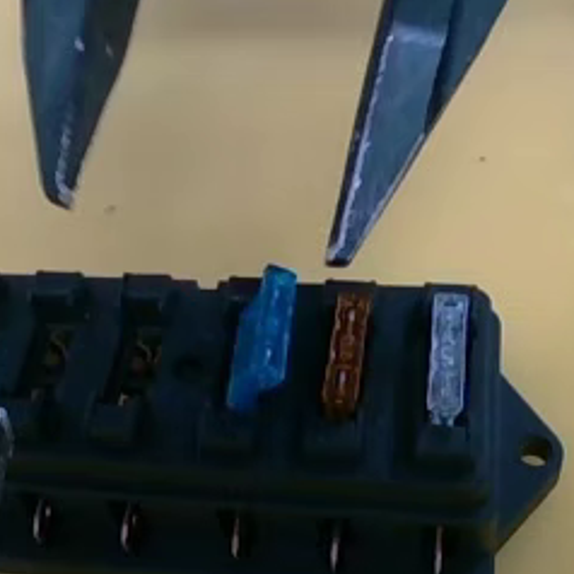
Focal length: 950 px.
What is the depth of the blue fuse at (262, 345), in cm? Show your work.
True span ~ 2.1 cm
Endpoints: (252, 408), (276, 267)
Apparent span = sqrt((276 - 252)**2 + (408 - 267)**2) = 143 px
Depth = focal length * true span / apparent span = 950 * 2.1 / 143 = 14.0 cm
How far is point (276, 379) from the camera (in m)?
0.130
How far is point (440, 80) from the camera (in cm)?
12.0
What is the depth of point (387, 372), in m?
0.132
